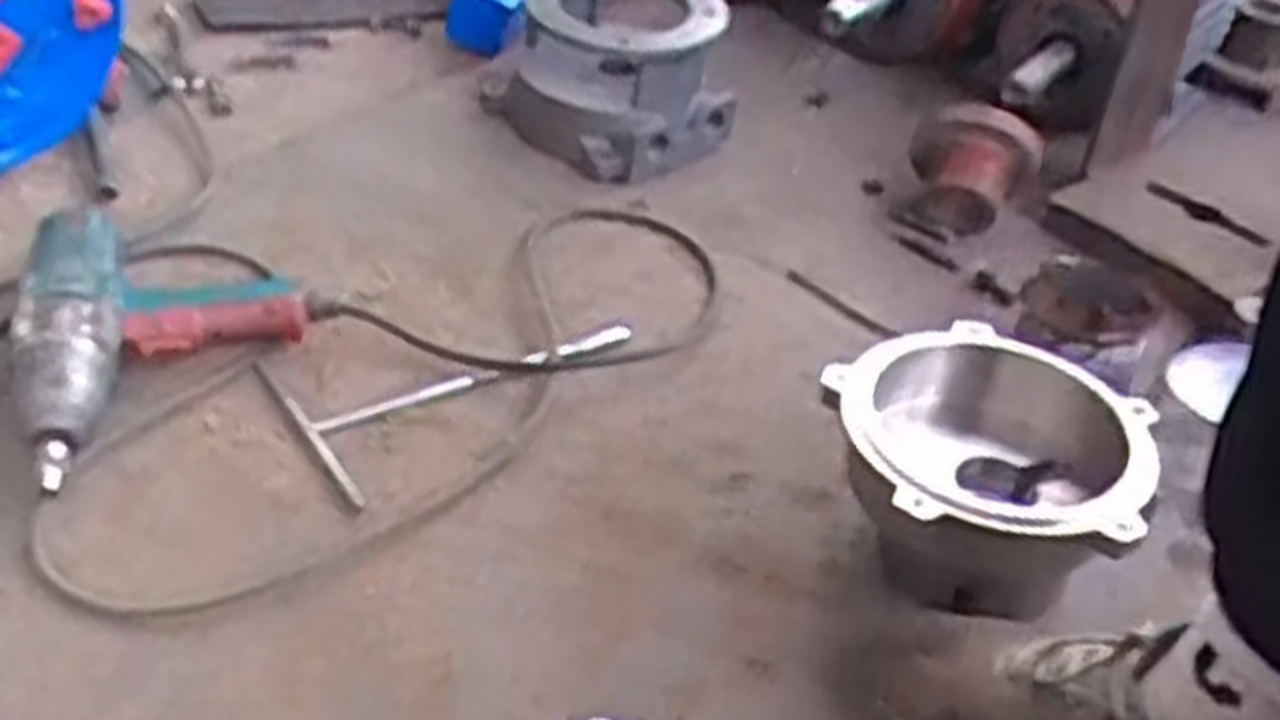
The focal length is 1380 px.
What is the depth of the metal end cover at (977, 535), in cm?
95.7
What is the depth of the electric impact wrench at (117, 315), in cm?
103.3
